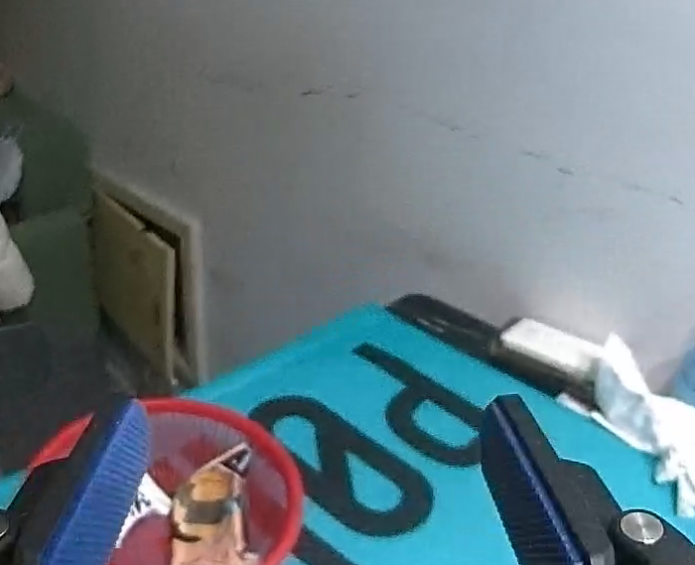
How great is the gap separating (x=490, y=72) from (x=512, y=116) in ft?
0.162

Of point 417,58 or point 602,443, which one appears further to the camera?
point 417,58

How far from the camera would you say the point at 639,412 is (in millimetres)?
485

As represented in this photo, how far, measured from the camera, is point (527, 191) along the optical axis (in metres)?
0.597

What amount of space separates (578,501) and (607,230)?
52.3cm

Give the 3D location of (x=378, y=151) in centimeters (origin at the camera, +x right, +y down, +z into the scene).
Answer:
(3.7, -15.3, 70.7)

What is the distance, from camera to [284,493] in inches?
14.77

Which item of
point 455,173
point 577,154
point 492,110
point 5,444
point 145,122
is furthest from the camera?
point 5,444

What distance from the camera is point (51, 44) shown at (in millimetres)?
1196

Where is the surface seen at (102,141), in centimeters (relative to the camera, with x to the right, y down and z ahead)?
(-49.7, -28.3, 115.2)

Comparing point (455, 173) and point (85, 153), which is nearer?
point (455, 173)

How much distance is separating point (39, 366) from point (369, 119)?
60.6 centimetres

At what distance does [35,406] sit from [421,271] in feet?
3.014

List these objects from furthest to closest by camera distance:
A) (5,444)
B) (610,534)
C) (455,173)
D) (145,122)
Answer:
(5,444) > (145,122) > (455,173) > (610,534)

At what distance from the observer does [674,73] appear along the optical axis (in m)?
0.458

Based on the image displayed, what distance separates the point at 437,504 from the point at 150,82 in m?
0.846

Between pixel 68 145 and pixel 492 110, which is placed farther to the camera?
pixel 68 145

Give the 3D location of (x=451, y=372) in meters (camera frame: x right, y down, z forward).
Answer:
(0.098, 0.086, 0.571)

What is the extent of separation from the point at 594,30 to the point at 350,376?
38.9 cm

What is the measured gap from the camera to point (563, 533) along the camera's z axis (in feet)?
0.262

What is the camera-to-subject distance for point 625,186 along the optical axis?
526 mm

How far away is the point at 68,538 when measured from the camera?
76mm

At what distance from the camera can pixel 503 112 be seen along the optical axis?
0.584m
